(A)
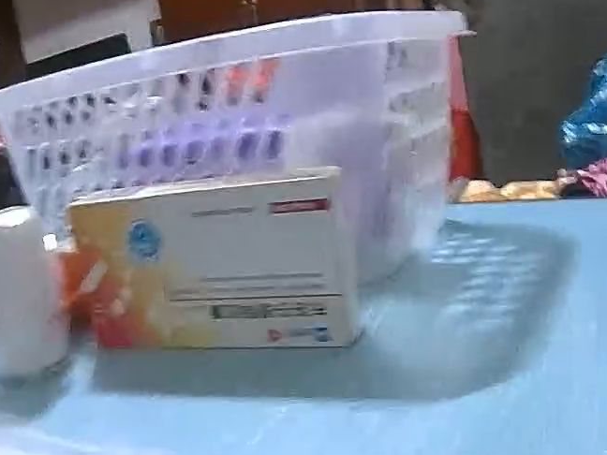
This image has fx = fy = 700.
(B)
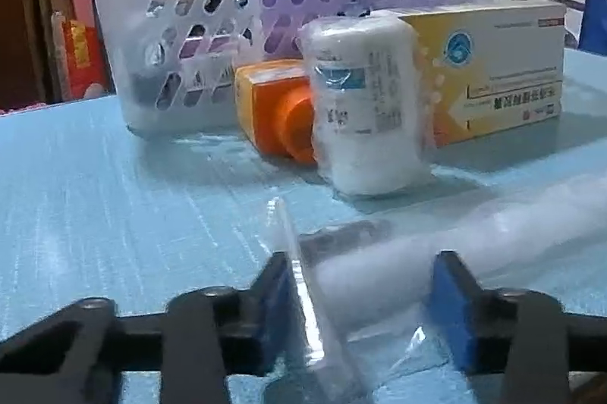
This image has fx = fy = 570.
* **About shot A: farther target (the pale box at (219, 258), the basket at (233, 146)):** basket
